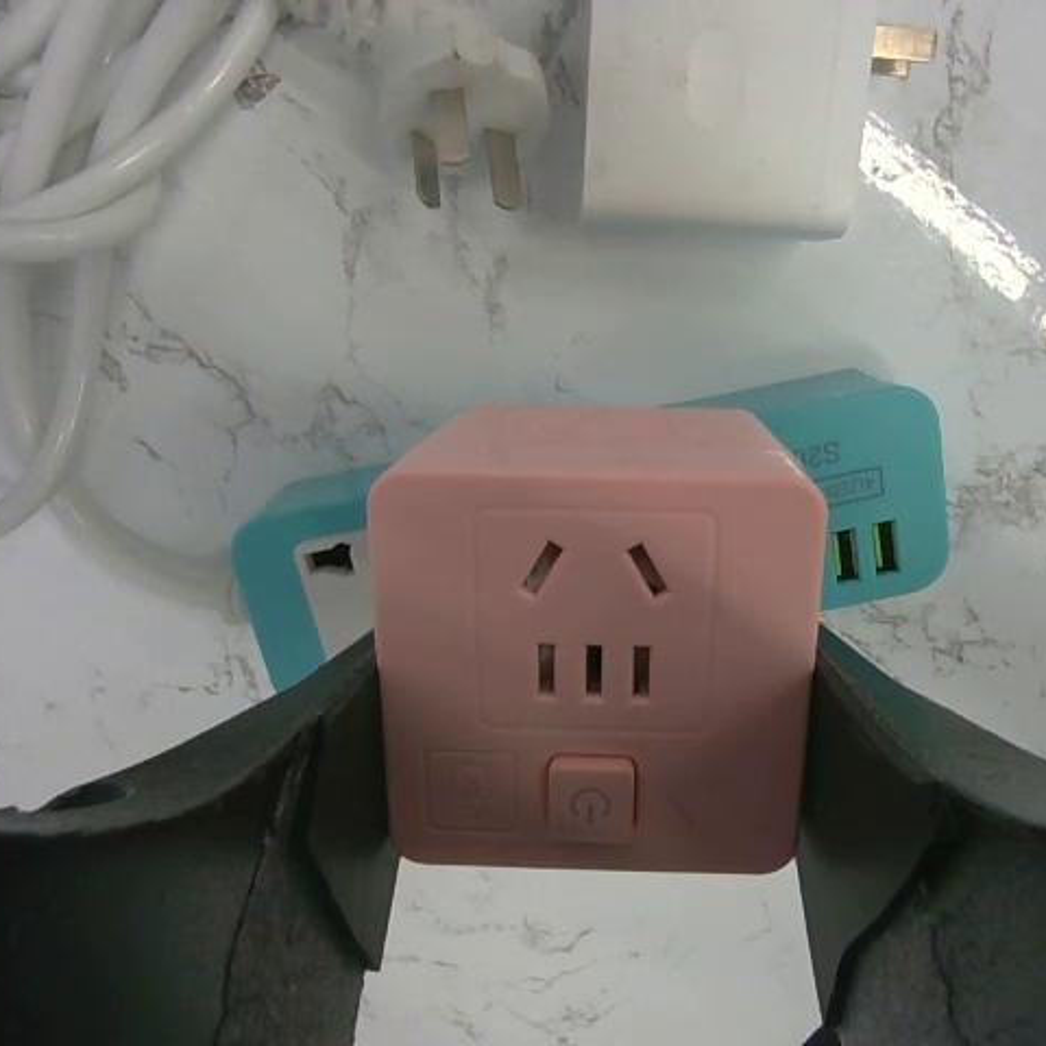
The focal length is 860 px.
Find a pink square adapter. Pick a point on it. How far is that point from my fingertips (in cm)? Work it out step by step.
Where the fingertips would meet: pixel (600, 632), depth ≈ 14.9 cm
Pink square adapter: pixel (600, 576), depth ≈ 11.0 cm
Forward = object depth - fingertip depth = 11.0 - 14.9 = -3.9 cm
Right of the fingertips ≈ 0.0 cm
Down from the fingertips ≈ -1.2 cm
Straight-line distance = sqrt(forward^2 + right^2 + down^2) = sqrt((-3.9)^2 + 0.0^2 + (-1.2)^2) = 4.1 cm
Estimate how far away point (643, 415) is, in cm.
14.9
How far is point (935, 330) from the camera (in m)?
0.21
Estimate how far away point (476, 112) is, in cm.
17.1
